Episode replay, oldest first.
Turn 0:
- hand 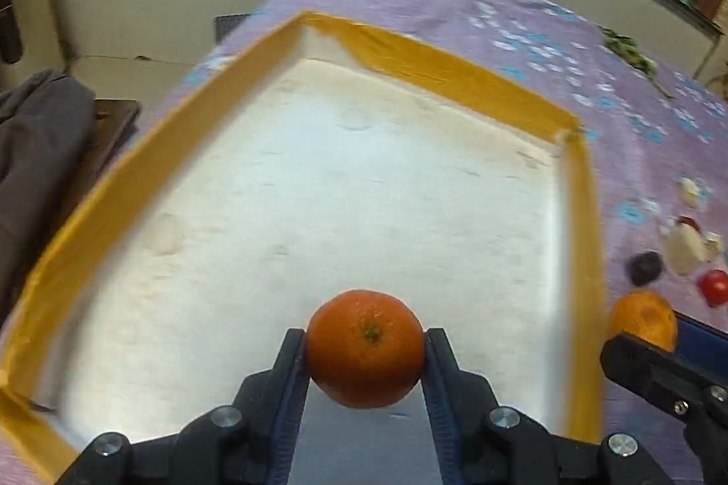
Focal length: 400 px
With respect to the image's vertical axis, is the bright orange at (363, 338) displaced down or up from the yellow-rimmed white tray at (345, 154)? down
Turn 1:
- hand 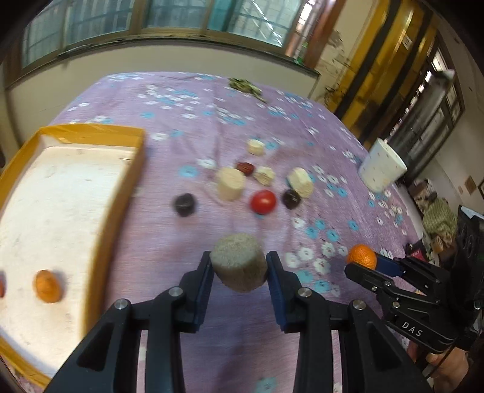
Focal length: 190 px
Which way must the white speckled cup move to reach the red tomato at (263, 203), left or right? left
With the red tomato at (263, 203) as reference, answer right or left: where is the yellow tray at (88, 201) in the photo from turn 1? left
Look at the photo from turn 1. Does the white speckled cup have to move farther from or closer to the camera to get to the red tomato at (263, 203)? closer
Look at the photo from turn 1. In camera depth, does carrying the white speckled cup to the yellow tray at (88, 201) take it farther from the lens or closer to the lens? closer
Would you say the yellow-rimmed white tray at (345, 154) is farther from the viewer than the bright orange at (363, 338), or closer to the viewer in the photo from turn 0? farther
